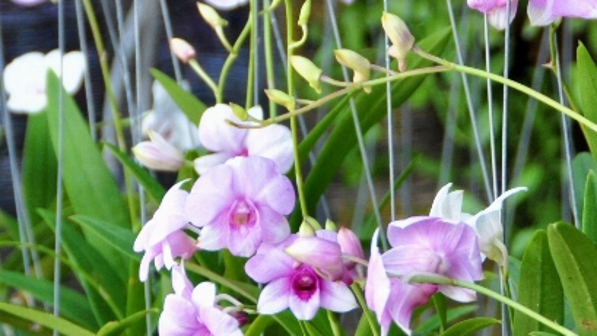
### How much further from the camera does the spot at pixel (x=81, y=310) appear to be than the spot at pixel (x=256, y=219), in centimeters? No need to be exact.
17 centimeters

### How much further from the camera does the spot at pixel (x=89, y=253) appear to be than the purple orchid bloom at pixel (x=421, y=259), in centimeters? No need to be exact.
19 centimeters

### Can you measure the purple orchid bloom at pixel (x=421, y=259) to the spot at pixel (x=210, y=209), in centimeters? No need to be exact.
7 centimeters

